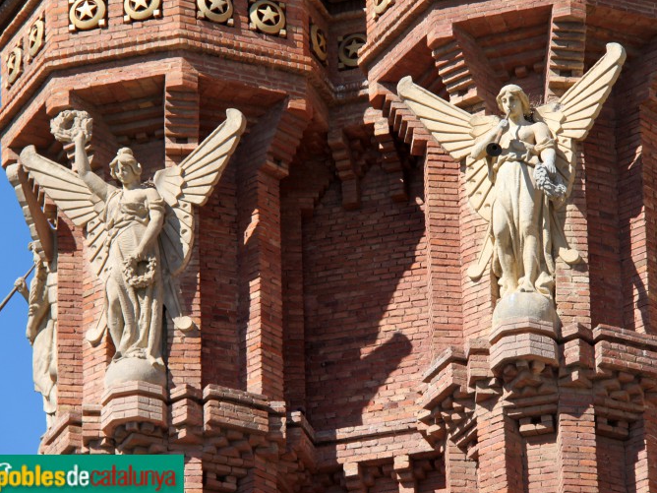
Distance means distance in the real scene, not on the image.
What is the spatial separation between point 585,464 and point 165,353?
5218 mm

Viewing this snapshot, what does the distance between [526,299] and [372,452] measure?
126 inches

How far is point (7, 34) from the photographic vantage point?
129 feet

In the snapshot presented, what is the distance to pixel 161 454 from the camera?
3570 centimetres

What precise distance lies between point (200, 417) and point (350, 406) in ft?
8.00

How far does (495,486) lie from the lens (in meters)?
34.4

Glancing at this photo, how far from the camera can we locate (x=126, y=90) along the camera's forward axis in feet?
123

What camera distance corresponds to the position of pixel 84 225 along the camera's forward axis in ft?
122

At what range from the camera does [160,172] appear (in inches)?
1460

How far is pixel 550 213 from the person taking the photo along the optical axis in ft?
116

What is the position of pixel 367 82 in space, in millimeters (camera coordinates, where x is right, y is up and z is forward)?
(470, 1985, 38437)

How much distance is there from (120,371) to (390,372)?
3496 mm

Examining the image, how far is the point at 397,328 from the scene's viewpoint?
37777 mm

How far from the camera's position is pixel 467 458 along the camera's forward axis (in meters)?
35.6

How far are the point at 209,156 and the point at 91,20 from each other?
7.57 ft

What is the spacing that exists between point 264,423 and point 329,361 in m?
2.11

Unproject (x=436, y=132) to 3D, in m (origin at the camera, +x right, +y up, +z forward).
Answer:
(1.23, 1.30, 36.25)

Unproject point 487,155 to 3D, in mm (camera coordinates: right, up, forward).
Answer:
(1784, 1016, 35711)
